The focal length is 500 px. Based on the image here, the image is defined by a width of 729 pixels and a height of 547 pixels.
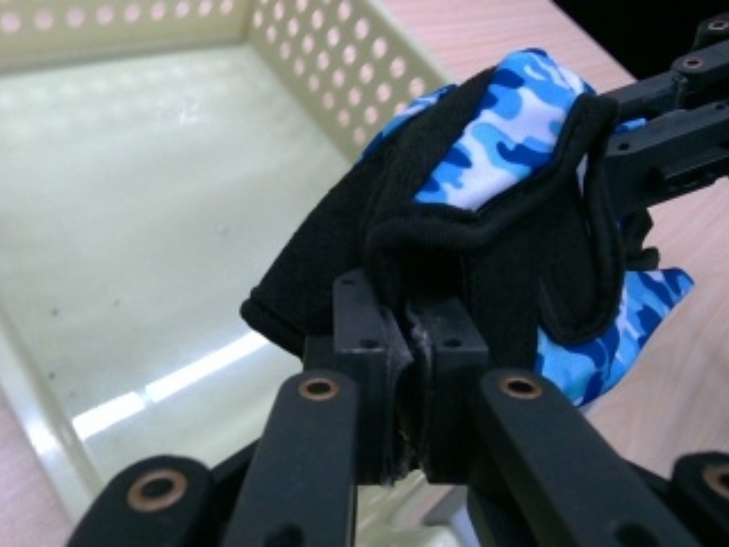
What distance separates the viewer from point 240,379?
0.665 feet

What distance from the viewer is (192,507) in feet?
0.166

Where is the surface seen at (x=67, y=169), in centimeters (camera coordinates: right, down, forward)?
(-13.6, -4.7, 22.0)

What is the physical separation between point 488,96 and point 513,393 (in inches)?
2.44

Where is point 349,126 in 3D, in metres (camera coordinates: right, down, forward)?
(-0.009, -0.085, 0.285)

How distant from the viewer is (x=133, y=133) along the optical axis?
24.6 cm

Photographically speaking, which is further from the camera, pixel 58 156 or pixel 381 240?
pixel 58 156

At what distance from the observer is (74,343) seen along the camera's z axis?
0.600ft

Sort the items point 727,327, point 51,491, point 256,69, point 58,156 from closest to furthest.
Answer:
point 51,491
point 58,156
point 256,69
point 727,327

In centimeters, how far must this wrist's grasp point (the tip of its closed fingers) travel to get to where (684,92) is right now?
11.2

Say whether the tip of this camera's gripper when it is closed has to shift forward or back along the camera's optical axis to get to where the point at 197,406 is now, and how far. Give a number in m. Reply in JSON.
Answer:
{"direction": "forward", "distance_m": 0.076}

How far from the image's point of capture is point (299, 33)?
285 millimetres

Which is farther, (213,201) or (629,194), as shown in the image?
(213,201)

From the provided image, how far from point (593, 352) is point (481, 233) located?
43mm

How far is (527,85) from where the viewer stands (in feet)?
0.338

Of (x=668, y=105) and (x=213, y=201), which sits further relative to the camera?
(x=213, y=201)

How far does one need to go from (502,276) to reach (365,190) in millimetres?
33

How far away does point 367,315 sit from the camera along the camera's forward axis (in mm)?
85

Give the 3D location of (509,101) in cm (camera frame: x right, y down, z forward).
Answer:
(2.9, -3.5, 10.1)

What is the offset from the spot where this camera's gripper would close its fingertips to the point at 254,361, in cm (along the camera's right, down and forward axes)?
(-5.3, 3.0, 9.5)

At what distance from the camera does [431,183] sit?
9.4 centimetres

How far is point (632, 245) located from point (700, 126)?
0.035 metres

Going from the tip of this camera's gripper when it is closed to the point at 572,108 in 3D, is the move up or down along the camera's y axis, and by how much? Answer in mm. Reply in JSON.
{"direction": "up", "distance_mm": 42}

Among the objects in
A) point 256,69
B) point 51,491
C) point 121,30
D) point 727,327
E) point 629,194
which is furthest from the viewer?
point 727,327

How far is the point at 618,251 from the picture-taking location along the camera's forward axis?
109 mm

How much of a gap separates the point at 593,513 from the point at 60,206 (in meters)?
0.229

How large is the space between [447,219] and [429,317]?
1.9 centimetres
